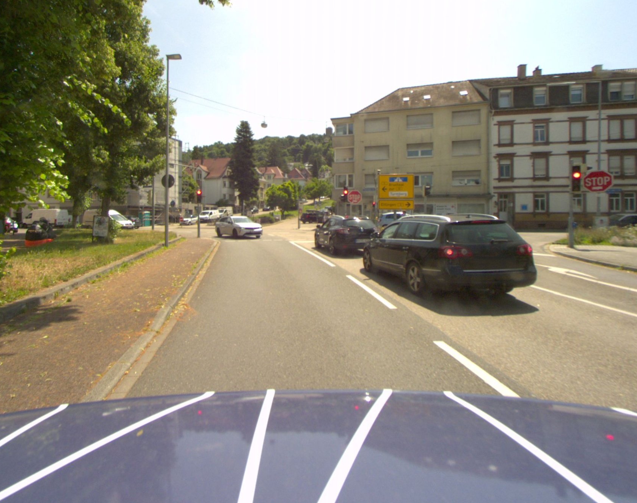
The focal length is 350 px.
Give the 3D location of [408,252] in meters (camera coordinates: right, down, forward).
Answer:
(1.67, -0.01, 7.03)

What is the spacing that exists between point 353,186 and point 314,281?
3099 centimetres

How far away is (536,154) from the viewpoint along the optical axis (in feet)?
114

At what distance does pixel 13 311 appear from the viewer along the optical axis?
4654 mm

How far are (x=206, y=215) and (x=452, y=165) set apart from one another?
36.3 metres

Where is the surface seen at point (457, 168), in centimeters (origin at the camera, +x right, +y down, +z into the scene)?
(1329, -828, 3558)

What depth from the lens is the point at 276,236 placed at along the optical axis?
2448cm

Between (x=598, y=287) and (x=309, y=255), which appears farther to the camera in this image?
(x=309, y=255)

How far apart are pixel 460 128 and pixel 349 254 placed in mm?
27085

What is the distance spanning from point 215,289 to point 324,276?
301cm

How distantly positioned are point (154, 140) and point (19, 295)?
60.0 ft

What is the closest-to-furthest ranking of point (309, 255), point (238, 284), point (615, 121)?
point (238, 284)
point (309, 255)
point (615, 121)

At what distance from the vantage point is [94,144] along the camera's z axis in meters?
11.7

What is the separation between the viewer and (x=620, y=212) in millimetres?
35260

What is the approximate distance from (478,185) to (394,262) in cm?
3160

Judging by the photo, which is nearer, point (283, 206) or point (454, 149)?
point (454, 149)

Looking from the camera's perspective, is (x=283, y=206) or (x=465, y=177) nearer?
(x=465, y=177)

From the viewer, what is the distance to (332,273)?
985 centimetres

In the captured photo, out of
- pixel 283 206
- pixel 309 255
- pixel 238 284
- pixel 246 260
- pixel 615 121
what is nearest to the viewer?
pixel 238 284

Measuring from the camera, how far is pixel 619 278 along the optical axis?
388 inches

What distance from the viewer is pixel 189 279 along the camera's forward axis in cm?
832

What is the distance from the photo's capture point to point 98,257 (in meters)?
9.91

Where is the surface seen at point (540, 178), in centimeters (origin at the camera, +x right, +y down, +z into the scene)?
(2020, -700, 3489)
